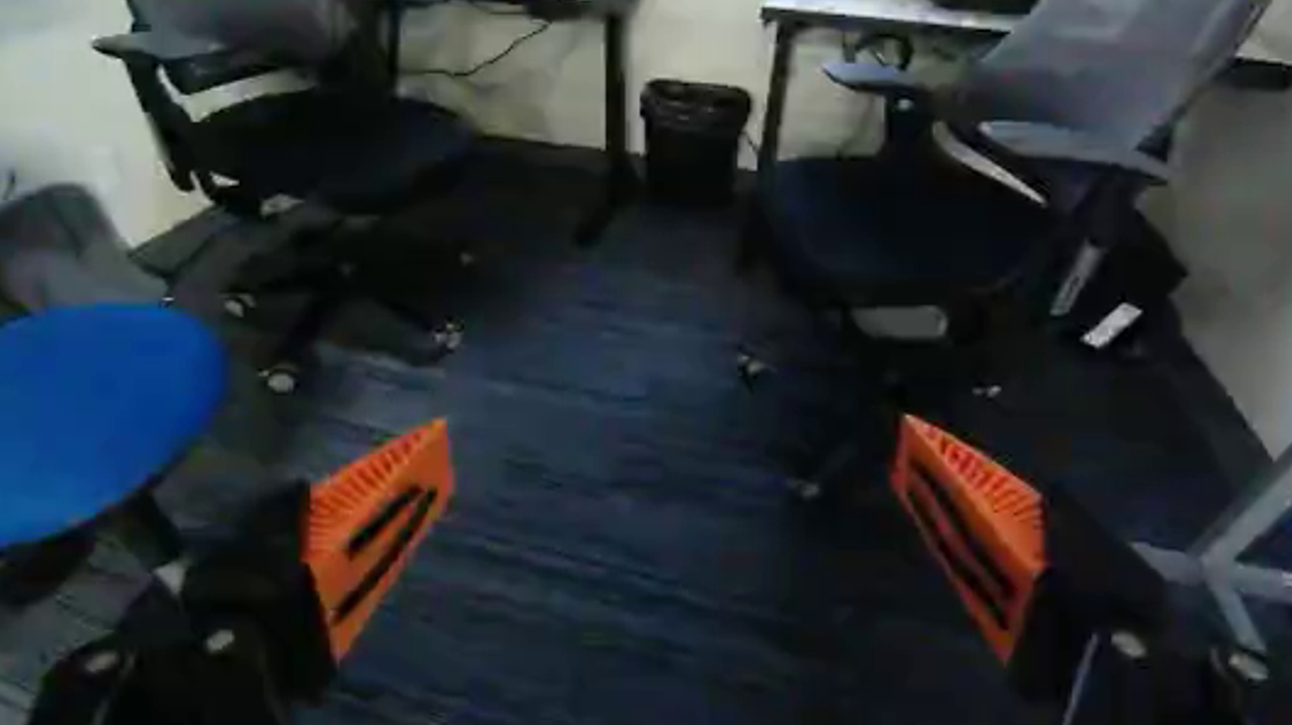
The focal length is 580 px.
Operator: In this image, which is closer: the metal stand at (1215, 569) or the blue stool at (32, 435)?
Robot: the blue stool
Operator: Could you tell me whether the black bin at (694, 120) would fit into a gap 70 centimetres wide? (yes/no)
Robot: yes
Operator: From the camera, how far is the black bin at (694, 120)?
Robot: 78.8 inches
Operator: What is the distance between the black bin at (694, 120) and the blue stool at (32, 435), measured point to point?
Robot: 70.2 inches
